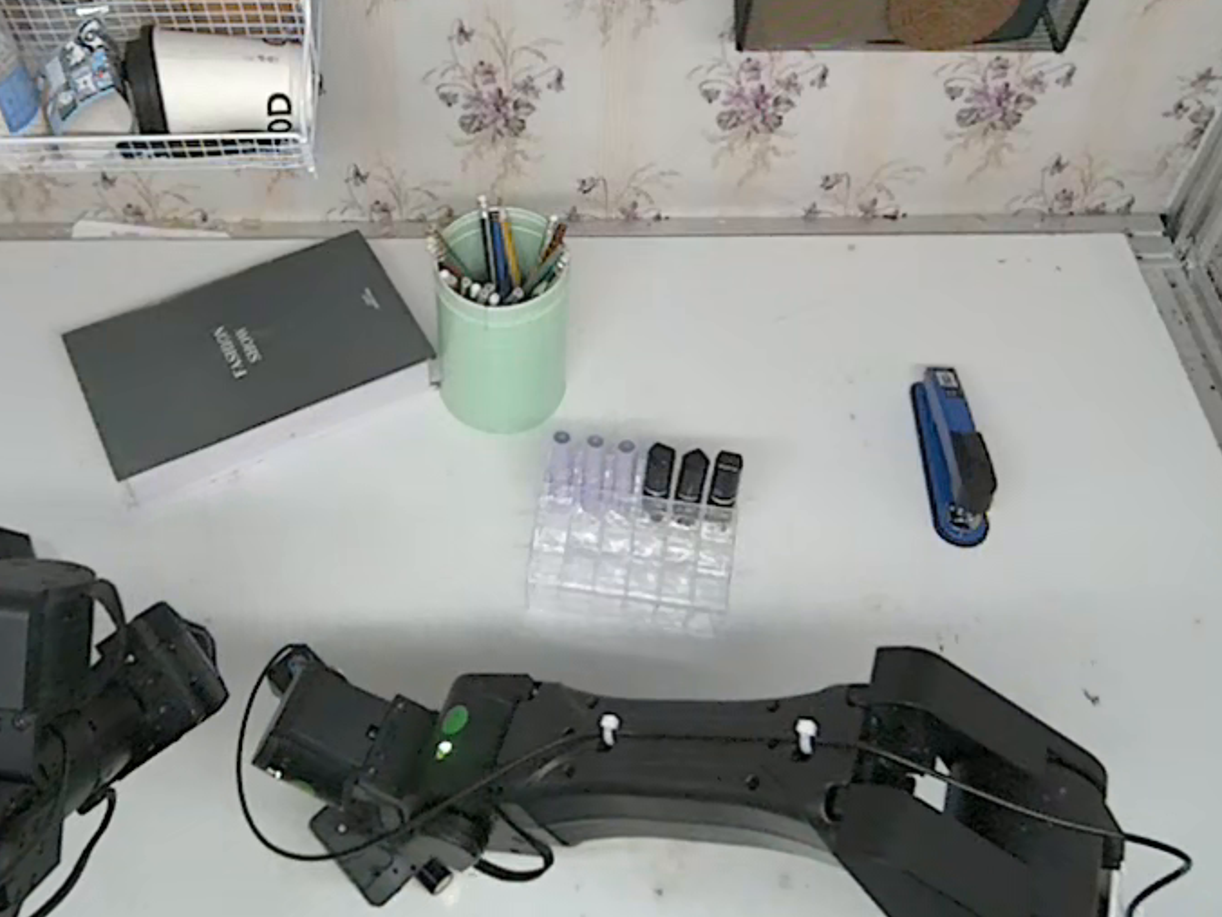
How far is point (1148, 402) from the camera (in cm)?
110.1
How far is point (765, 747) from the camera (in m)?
0.533
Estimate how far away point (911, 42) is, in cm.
102.8
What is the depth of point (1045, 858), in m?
0.507
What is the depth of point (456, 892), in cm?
85.4
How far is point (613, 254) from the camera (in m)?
1.243
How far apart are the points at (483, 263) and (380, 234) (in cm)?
23.6
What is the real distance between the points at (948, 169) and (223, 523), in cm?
73.2
